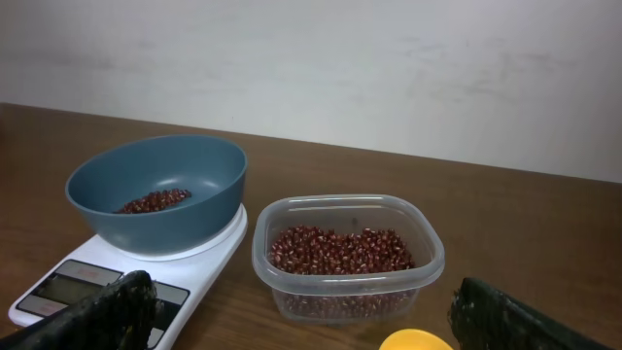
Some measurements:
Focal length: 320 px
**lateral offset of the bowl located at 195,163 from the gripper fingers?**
In the left-right direction, the bowl located at 195,163 is displaced from the claw by 0.144 meters left.

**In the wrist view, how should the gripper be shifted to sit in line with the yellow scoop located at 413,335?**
To center the yellow scoop located at 413,335 on the tool axis, the gripper moves 0.078 meters right and 0.135 meters down.

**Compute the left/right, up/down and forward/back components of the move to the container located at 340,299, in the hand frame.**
The displacement from the fingertips to the container located at 340,299 in the end-effector frame is 0.025 meters right, 0.123 meters down and 0.114 meters forward.

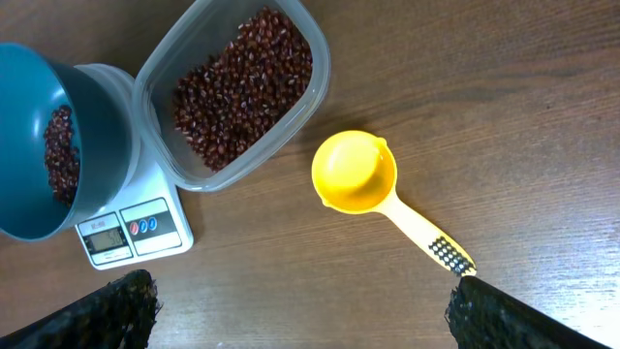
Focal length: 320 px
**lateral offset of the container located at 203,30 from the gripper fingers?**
In the left-right direction, the container located at 203,30 is displaced from the claw by 0.081 meters left.

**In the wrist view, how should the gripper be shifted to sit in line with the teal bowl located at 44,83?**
To center the teal bowl located at 44,83 on the tool axis, the gripper moves 0.264 meters left and 0.024 meters up.

